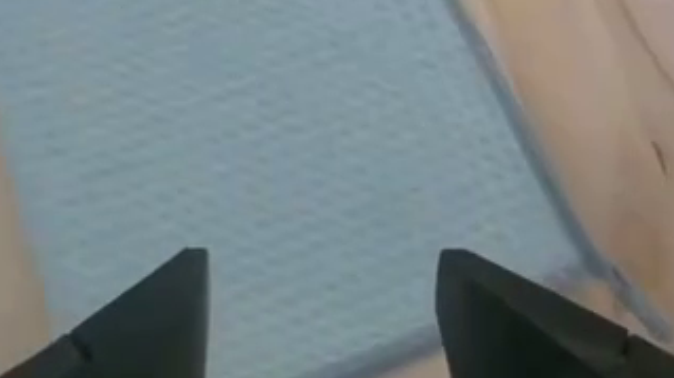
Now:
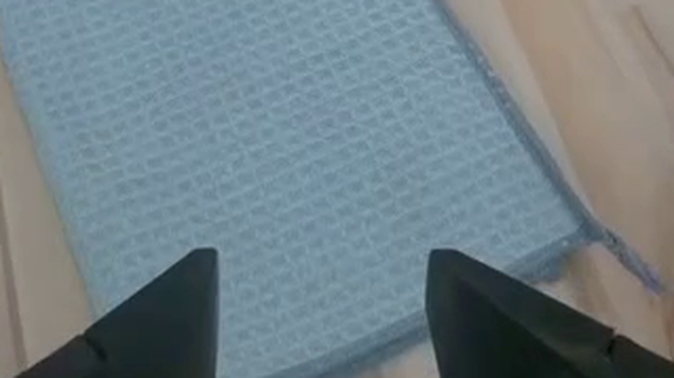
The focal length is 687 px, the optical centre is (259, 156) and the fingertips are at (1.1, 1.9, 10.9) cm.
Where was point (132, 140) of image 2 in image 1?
[100, 123]
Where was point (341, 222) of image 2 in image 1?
[324, 232]
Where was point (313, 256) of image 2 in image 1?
[292, 267]
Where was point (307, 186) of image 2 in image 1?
[291, 190]
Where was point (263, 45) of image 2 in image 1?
[251, 27]
